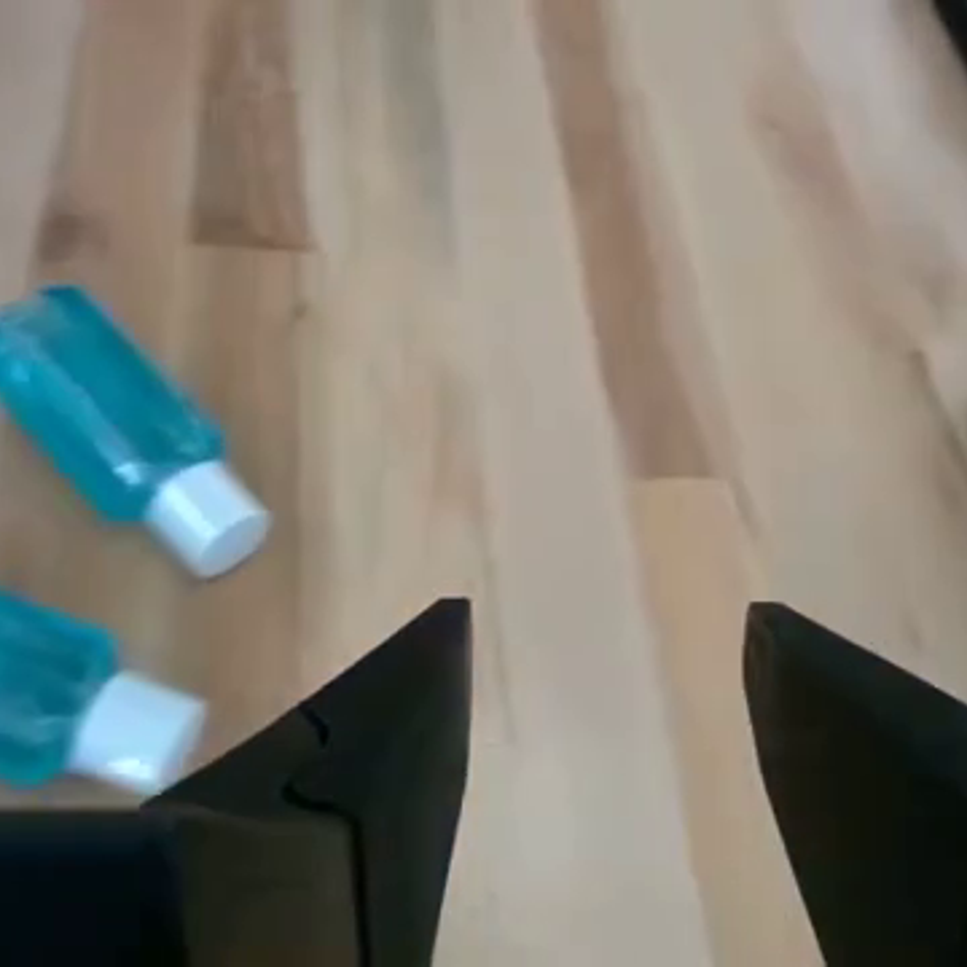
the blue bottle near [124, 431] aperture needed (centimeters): 3
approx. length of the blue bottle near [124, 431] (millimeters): 94
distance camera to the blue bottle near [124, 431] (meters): 0.22
